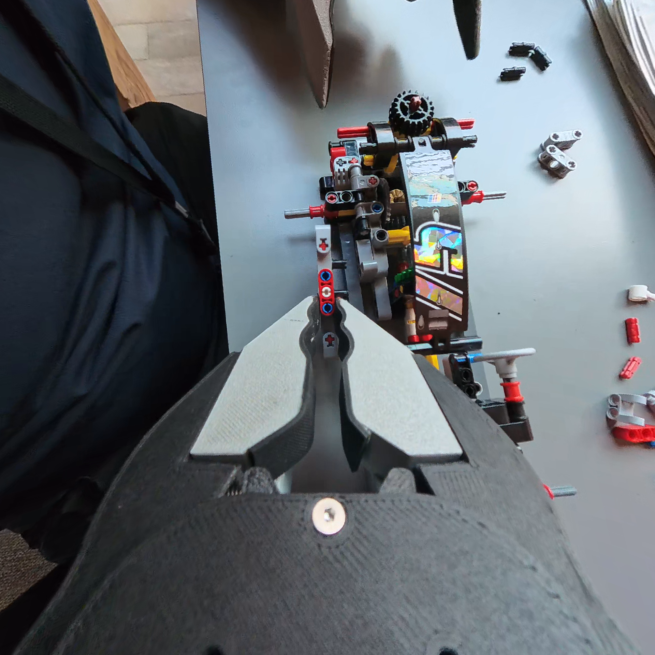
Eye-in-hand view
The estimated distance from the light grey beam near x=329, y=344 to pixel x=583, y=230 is one hundred eighty-nine millimetres.
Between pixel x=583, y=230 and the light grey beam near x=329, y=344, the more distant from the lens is pixel x=583, y=230.
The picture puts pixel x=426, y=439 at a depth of sixty-eight millimetres.
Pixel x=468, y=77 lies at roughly two hundred millimetres from the camera.
